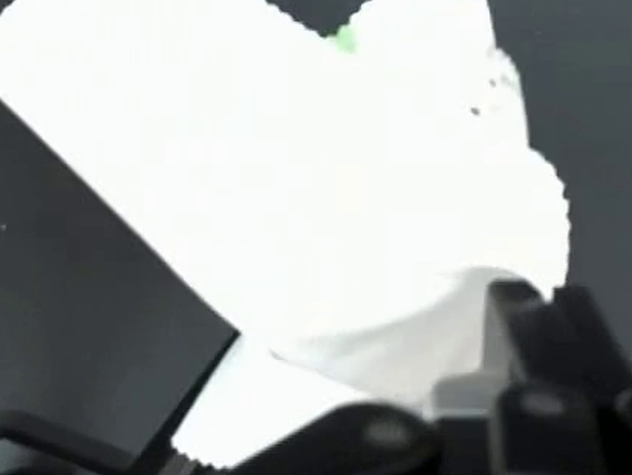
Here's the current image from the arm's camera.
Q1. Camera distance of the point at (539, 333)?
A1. 14.8 centimeters

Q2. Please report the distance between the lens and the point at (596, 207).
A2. 49.4 centimeters

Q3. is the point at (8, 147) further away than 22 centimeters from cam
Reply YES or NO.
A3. YES

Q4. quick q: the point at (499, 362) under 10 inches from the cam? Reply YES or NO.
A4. YES

